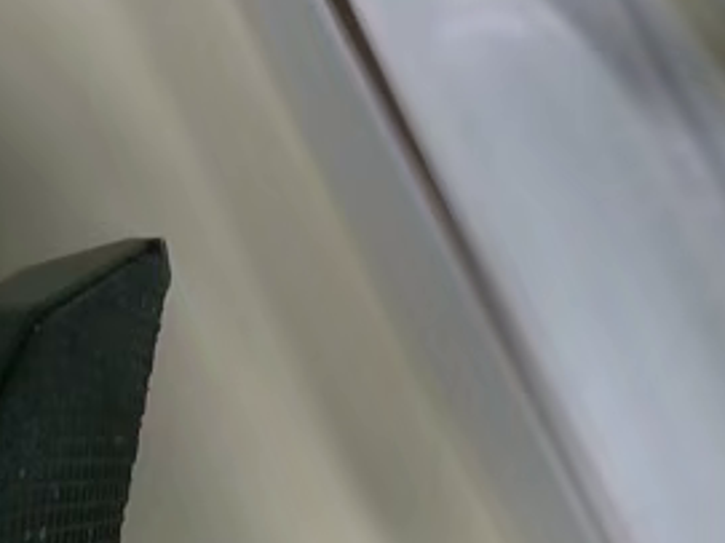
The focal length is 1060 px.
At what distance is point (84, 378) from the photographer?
0.082m

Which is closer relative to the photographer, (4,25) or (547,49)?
(4,25)

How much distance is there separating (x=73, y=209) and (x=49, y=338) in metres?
0.100

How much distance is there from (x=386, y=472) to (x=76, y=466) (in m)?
0.103

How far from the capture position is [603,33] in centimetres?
25.2

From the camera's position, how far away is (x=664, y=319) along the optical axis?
0.223 meters

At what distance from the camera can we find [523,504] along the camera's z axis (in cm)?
18.6

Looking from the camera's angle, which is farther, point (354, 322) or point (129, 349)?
point (354, 322)

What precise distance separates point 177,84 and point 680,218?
4.70 inches

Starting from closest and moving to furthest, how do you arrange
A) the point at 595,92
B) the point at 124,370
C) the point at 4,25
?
1. the point at 124,370
2. the point at 4,25
3. the point at 595,92

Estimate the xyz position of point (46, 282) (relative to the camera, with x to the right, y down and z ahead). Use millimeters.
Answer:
(-25, 1, 85)

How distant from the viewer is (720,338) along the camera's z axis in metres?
0.229

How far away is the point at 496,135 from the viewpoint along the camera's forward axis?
22.2 cm

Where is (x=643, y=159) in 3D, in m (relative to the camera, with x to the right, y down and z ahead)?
(0.065, -0.026, 0.237)

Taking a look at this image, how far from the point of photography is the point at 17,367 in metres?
0.071

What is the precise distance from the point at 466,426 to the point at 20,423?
0.126 meters

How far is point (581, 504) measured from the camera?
0.602 feet

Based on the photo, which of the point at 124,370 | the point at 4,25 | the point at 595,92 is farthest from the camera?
the point at 595,92

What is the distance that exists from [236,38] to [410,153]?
0.040 m

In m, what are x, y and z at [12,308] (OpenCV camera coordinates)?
(-0.025, 0.003, 0.077)

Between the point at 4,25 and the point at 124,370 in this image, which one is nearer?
the point at 124,370

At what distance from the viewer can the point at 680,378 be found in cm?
21.8
